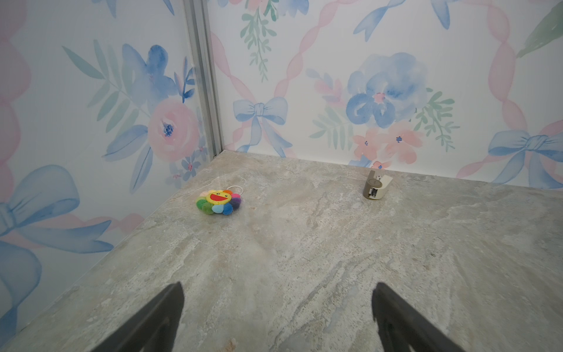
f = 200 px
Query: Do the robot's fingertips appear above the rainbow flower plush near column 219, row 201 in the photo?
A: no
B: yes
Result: A
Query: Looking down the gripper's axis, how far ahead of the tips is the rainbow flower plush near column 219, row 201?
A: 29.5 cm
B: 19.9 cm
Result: B
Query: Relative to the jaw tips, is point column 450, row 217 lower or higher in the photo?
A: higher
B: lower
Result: A
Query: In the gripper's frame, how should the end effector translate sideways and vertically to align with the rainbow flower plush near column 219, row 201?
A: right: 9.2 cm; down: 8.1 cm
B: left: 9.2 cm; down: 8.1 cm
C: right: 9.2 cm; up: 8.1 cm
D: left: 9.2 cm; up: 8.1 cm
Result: B
